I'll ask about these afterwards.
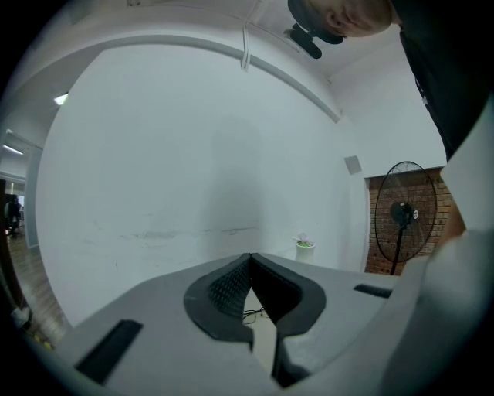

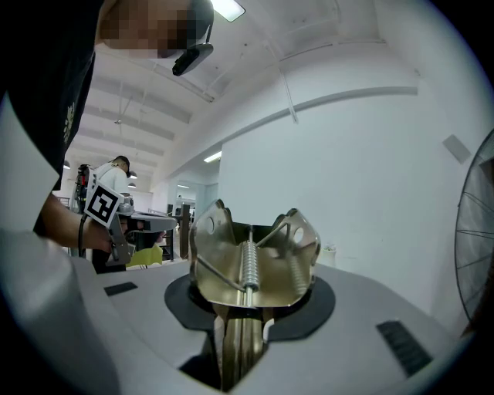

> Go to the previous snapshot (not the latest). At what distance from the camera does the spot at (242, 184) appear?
about 47.2cm
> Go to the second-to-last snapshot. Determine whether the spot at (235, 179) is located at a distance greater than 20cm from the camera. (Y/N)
Y
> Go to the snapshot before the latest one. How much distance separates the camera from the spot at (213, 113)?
about 43.2cm
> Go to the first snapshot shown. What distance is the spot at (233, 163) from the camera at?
about 45.9cm
